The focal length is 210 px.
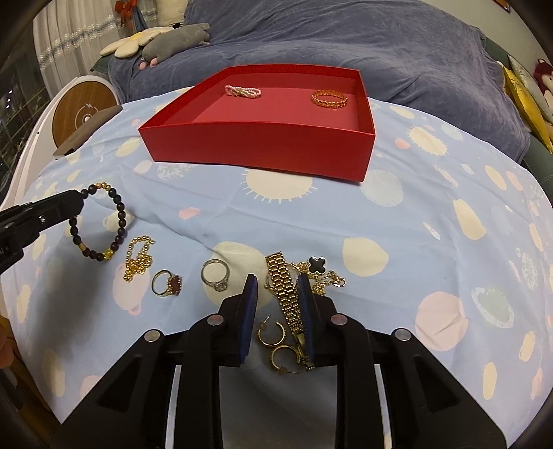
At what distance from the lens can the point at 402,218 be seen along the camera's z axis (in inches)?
6.22

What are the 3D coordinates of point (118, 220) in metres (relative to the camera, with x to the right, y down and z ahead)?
(-0.161, -0.004, 0.173)

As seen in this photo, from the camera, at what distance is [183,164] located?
21.3 cm

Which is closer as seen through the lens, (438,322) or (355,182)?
(438,322)

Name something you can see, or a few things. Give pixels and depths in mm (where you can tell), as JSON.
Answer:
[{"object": "dark beaded bracelet", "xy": [98, 221]}, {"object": "gold watch band", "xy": [286, 294]}, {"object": "spotted cloth", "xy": [345, 214], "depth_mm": 163}, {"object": "red box", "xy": [262, 141], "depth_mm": 170}]

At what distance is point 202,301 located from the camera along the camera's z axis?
12.7 cm

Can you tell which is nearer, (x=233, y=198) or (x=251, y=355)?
(x=251, y=355)

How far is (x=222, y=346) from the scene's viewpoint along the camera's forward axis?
0.07 meters

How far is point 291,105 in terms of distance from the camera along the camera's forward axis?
0.28 m

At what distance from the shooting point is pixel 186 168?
20.9 centimetres

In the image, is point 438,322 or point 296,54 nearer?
point 438,322

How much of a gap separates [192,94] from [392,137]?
0.938ft

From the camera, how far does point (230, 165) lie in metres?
0.20

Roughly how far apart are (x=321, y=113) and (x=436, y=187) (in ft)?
0.58

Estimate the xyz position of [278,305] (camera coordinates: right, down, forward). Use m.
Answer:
(0.001, 0.050, 0.125)

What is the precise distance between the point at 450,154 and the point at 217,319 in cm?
33.0

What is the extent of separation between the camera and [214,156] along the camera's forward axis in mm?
198

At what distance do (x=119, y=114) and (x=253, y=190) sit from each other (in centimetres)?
48.9
